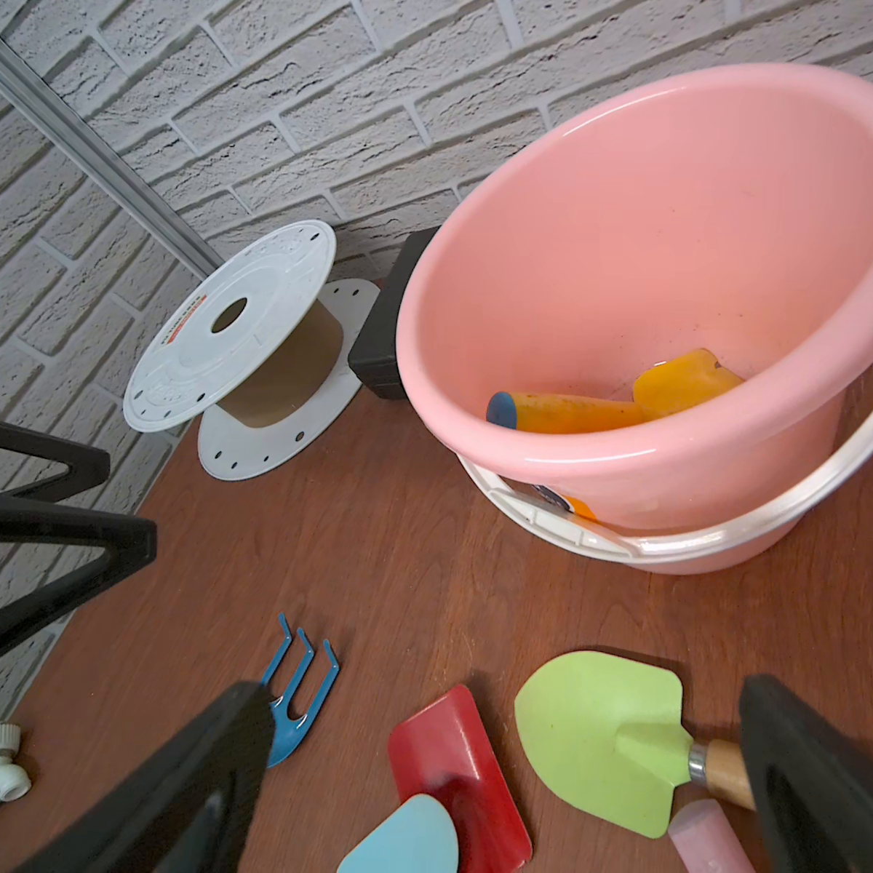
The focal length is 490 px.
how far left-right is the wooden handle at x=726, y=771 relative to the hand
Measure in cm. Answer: Estimate: 9.9 cm right.
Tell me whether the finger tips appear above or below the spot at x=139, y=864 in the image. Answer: The finger tips appear above the spot at x=139, y=864 in the image.
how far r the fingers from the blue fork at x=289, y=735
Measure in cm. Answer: It measures 35.5 cm.
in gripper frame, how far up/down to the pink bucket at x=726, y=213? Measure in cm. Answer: Go 6.8 cm up.
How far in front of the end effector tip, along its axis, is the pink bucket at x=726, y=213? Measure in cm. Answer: Around 21.9 cm to go.
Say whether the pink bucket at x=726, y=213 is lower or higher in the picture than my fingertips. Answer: In the picture, the pink bucket at x=726, y=213 appears higher than the fingertips.
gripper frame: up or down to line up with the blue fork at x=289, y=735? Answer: Move the gripper down.
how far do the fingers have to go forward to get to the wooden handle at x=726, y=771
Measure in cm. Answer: Still 7.5 cm.
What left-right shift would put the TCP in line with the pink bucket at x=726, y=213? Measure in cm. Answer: Probably 11.3 cm right.
